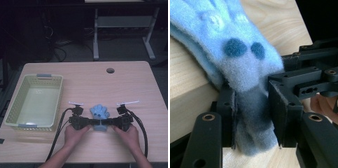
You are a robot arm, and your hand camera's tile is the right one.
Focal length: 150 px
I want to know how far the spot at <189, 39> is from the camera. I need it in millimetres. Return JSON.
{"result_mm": 90}
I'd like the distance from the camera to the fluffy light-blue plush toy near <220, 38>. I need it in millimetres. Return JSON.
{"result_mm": 99}
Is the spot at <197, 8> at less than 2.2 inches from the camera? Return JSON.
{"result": false}
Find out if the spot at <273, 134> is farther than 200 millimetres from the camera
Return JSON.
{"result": false}
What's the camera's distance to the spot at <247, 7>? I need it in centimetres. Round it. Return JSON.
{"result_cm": 17}
